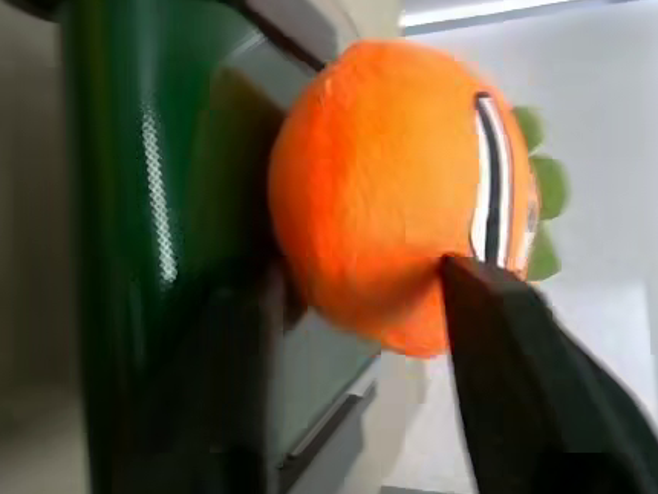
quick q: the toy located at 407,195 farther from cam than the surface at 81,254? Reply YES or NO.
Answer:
YES
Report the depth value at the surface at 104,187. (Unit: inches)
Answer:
3.1 in from the camera.
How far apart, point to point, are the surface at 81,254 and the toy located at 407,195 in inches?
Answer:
Roughly 2.0 in.
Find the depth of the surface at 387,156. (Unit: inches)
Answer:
It's about 3.9 in away.
